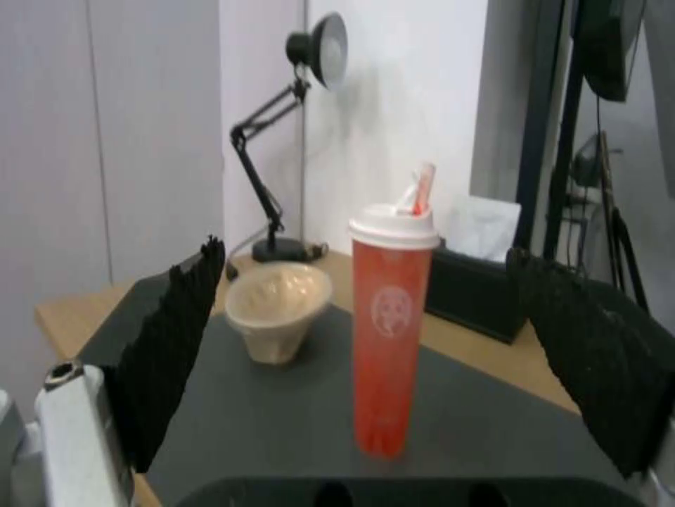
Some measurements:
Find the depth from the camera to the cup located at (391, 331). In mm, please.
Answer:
313mm from the camera.
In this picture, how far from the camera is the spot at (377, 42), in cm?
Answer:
It's 88.1cm away.
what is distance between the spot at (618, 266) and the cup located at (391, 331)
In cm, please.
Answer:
About 238.2cm, straight-line.
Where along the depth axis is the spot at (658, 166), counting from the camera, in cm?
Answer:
It's roughly 214.5cm from the lens.
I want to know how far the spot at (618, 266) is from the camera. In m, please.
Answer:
Somewhere near 2.035m.
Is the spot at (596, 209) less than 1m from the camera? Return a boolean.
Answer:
False
